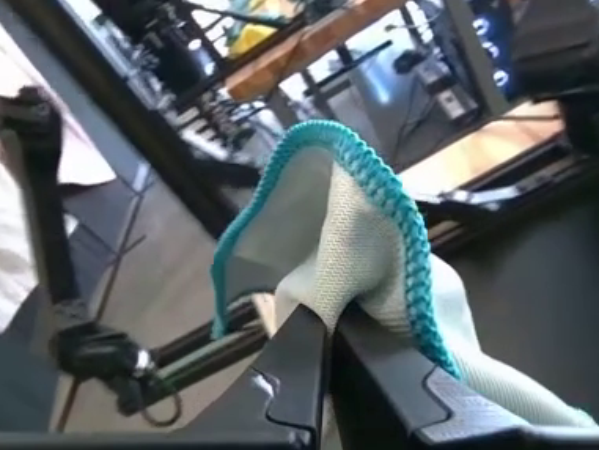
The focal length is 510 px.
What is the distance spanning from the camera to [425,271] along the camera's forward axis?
0.321 ft

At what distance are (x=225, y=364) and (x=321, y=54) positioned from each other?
103.5cm

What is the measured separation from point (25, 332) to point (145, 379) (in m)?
2.06

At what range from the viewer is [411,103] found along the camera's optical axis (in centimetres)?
208.6

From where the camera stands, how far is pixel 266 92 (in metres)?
1.47

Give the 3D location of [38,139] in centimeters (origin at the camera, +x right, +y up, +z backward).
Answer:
(-28.5, 9.4, -55.5)

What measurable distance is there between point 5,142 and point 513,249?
0.54 m

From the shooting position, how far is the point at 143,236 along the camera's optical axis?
10.648 ft

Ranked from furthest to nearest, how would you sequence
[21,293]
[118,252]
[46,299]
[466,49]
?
1. [118,252]
2. [21,293]
3. [466,49]
4. [46,299]

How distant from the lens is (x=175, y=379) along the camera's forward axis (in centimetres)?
62.6

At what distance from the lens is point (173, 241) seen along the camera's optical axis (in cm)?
293.9

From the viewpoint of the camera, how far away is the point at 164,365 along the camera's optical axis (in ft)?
2.16

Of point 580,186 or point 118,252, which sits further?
point 118,252

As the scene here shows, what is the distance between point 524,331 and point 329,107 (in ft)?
7.30

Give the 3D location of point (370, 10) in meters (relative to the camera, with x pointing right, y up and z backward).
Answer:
(0.183, 0.556, -1.352)

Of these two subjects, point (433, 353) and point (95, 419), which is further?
point (95, 419)

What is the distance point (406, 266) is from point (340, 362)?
2.2cm

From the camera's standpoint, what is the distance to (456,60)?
5.486 feet

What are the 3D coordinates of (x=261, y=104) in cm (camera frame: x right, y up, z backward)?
(-11.3, 35.5, -153.1)

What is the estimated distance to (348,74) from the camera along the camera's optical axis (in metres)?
2.64

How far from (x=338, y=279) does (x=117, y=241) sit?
10.738 feet

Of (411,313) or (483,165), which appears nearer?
(411,313)

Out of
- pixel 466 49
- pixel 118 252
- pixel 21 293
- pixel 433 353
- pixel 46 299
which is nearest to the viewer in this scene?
pixel 433 353
